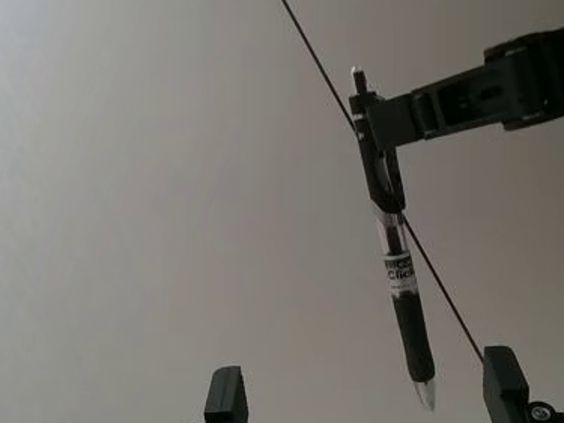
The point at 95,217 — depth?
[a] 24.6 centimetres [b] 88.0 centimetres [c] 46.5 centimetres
c
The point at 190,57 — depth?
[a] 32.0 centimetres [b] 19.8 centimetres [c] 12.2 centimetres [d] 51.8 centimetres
d
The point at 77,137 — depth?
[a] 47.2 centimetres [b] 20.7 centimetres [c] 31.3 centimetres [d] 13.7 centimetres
a
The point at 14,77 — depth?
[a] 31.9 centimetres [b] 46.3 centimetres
b
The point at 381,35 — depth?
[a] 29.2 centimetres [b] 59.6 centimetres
b
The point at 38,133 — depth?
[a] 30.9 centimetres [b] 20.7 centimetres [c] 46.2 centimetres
c
